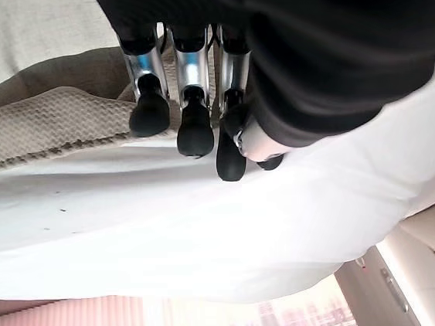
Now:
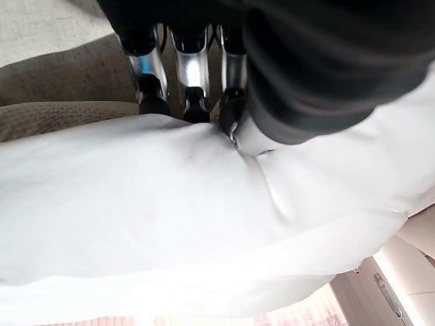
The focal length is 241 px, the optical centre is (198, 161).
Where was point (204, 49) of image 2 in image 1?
on the gripper
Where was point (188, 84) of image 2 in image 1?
moved
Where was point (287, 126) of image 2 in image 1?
on the gripper
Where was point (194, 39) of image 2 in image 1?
on the gripper
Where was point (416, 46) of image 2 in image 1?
on the gripper
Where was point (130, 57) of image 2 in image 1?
on the gripper
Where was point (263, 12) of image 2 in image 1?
on the gripper
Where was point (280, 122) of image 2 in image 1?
on the gripper
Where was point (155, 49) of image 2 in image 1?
on the gripper
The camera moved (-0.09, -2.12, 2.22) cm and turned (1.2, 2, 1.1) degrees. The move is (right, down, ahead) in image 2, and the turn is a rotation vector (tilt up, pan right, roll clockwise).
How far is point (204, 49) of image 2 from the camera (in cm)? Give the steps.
Same point in image 1: it moves with the camera, so can't triangulate
Depth ≈ 11.8 cm
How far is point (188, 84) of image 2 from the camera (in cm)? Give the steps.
Same point in image 1: it moved, so can't triangulate
Depth ≈ 12.8 cm
